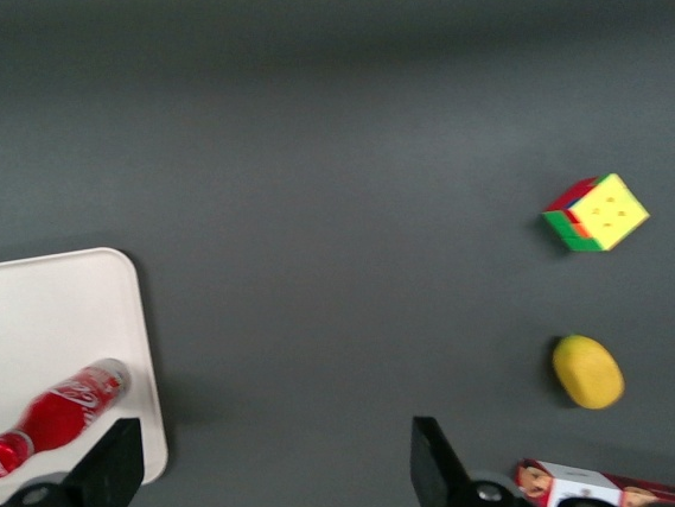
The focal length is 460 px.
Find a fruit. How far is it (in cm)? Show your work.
Location: (587, 372)
Edges: (562, 387), (610, 355)
Apparent span = √((610 − 562)² + (387 − 355)²) = 58 px
Actual span ≈ 5.9 cm
Depth = focal length × actual span ÷ apparent span = 460 × 5.9 ÷ 58 = 46.8 cm
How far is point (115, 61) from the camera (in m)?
0.48
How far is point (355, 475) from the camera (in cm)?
51.8
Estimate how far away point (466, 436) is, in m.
0.52
